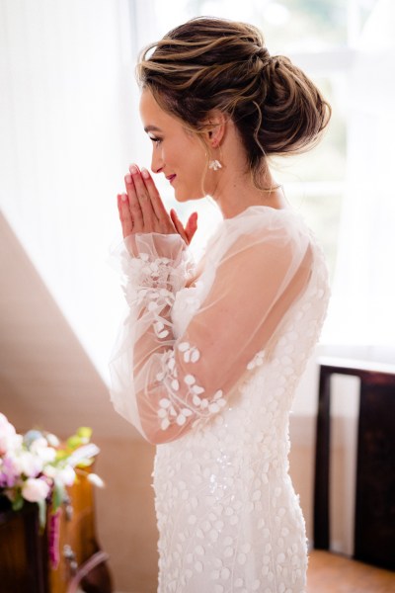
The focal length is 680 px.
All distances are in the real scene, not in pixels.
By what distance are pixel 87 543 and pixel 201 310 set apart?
135 centimetres

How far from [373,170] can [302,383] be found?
28.5 inches

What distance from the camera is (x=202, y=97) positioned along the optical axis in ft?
3.99

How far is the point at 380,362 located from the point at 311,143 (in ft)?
3.51

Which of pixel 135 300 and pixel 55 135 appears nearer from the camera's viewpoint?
pixel 135 300

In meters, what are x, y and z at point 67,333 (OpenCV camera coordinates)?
(-0.38, 0.11, 2.02)

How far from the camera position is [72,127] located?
1.91 m

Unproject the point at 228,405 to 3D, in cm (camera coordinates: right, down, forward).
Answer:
(6, 20, 125)

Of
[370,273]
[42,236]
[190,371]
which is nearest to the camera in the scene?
[190,371]

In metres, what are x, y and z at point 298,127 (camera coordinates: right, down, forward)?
(0.19, -0.31, 1.26)

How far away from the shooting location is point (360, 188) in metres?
2.14

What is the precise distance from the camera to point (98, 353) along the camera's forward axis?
2.16 metres

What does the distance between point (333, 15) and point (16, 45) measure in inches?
42.4

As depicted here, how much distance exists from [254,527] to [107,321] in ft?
3.60

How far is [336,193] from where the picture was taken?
2299mm

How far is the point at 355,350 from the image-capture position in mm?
2227

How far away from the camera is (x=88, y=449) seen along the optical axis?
2049 millimetres

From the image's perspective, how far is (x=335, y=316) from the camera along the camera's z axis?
2.26 m

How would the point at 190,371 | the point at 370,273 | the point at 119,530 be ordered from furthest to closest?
1. the point at 119,530
2. the point at 370,273
3. the point at 190,371

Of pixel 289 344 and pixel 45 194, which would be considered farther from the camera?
pixel 45 194

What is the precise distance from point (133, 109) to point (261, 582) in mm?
1598

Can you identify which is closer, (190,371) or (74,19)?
(190,371)

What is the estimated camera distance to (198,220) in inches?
89.9
